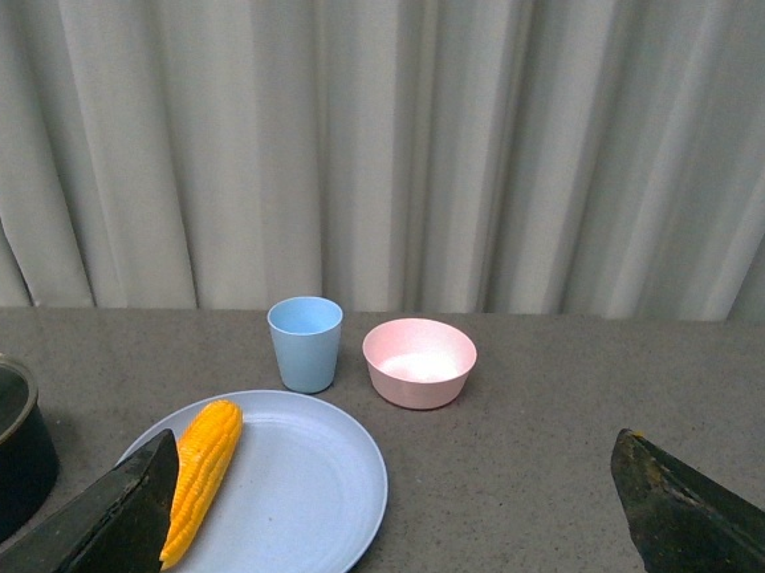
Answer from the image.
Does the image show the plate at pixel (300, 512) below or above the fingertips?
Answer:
below
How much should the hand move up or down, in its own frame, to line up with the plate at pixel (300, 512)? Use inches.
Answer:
10.7 inches down
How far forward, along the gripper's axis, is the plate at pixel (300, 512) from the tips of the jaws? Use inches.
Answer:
8.5 inches
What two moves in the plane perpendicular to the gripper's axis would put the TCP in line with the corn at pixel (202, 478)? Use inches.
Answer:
4.6 inches left and 9.3 inches down
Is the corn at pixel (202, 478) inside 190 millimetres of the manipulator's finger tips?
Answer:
no
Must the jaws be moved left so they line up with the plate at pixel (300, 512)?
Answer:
yes
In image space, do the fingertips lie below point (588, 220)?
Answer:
yes
